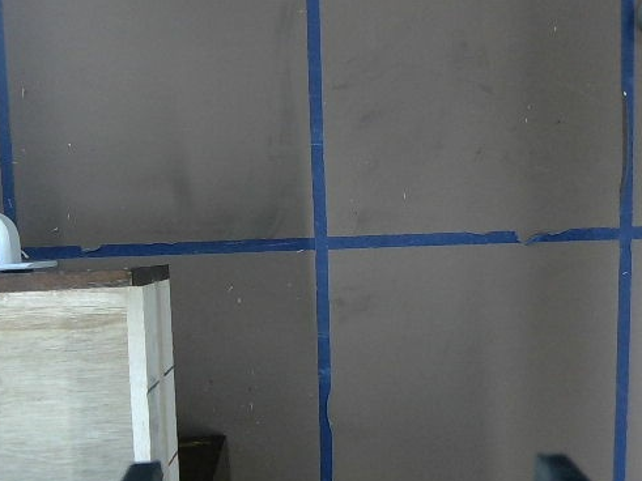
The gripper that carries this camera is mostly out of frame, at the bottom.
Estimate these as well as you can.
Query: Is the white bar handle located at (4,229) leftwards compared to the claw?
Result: yes
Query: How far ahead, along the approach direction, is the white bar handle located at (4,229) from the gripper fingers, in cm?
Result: approx. 17.2 cm
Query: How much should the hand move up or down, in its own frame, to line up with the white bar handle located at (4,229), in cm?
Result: 5.1 cm up
